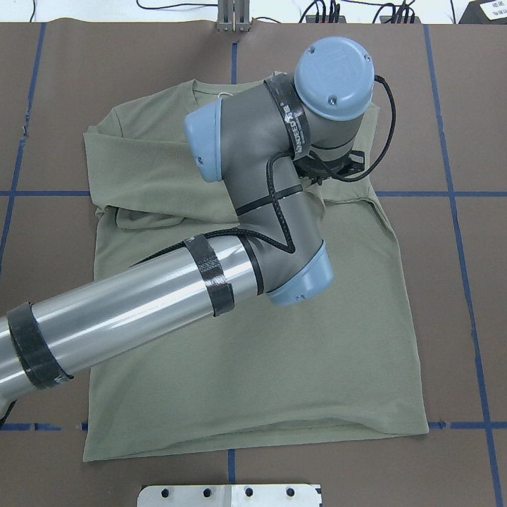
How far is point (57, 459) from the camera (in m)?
0.738
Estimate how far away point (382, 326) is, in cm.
81.5
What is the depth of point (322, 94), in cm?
46.0
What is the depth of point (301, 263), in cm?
49.0
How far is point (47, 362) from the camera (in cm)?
42.5
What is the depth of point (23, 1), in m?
1.198
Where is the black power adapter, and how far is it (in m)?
(477, 11), 1.117 m
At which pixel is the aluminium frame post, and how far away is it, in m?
(233, 15), 0.990 m
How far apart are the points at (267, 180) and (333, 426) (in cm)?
44.8
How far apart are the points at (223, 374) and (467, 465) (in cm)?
39.3
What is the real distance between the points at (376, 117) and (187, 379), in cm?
60.4
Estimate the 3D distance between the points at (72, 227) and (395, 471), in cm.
66.2
